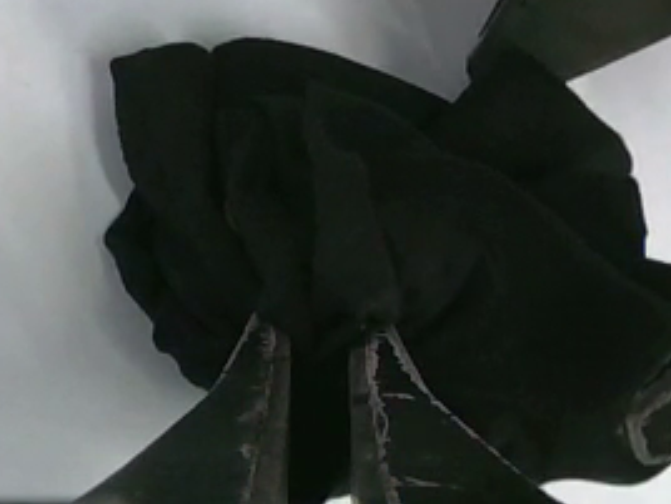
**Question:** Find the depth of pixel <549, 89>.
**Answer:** 18.4 centimetres

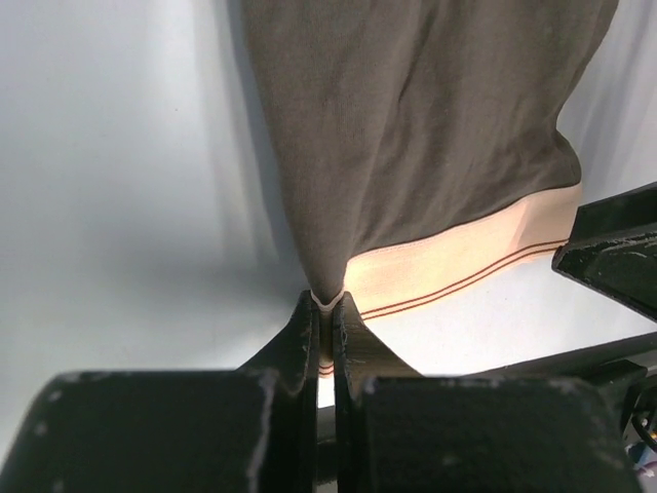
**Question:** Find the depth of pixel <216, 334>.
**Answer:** 13.8 centimetres

